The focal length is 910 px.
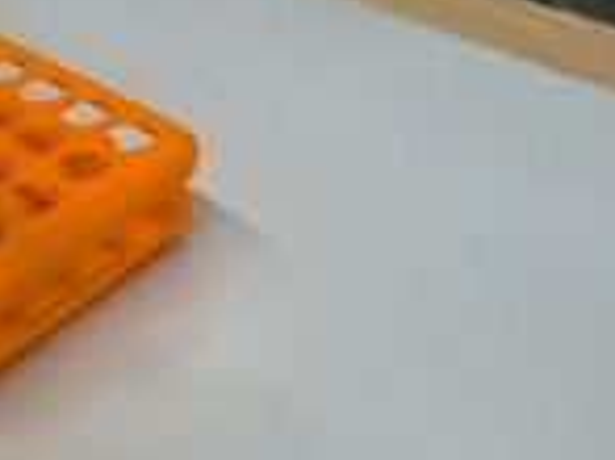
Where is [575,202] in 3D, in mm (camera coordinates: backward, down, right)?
(-365, -11, 98)

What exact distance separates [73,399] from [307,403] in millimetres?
71

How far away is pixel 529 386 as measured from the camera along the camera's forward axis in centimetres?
29.4

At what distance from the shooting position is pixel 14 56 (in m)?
0.334

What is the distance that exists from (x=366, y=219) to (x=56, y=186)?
124 mm

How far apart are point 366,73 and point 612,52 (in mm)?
145

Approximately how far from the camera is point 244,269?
12.75 inches

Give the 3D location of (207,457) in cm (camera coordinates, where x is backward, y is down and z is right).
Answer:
(-26.3, 6.6, -2.9)

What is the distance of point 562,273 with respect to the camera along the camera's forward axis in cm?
33.5

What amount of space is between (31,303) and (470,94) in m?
0.230

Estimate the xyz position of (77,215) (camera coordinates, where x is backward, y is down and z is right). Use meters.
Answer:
(-0.267, -0.004, -0.069)

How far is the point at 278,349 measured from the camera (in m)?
0.297

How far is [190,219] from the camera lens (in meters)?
0.320

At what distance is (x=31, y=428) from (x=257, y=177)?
0.469 ft

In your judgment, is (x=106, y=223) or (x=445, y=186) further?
(x=445, y=186)

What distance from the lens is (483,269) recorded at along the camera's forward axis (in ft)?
1.092

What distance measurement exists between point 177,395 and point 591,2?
1757 millimetres

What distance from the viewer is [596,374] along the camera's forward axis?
0.300 metres

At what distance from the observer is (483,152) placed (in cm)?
38.7

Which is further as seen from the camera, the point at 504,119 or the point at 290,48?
the point at 290,48

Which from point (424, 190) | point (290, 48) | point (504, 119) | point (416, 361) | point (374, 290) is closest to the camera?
point (416, 361)

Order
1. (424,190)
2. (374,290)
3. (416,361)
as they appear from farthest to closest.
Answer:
1. (424,190)
2. (374,290)
3. (416,361)

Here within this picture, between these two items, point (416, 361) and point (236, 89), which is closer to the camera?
point (416, 361)
